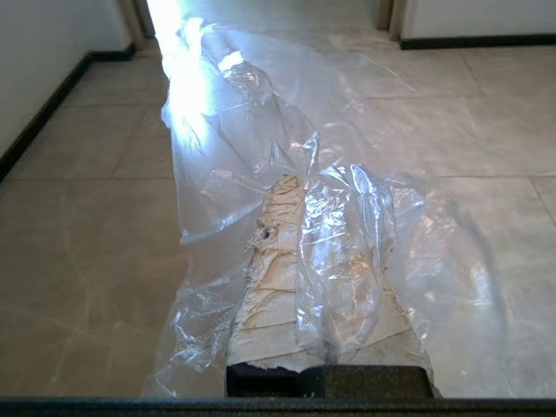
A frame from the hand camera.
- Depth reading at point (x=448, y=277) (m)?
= 0.85
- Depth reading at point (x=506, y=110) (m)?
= 1.27
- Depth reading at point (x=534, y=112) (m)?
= 1.26
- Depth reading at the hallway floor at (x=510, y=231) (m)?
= 0.93
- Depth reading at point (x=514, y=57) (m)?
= 1.50
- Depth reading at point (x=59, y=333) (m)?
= 0.82
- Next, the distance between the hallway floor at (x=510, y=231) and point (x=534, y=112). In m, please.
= 0.58
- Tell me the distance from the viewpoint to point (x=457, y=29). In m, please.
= 1.53
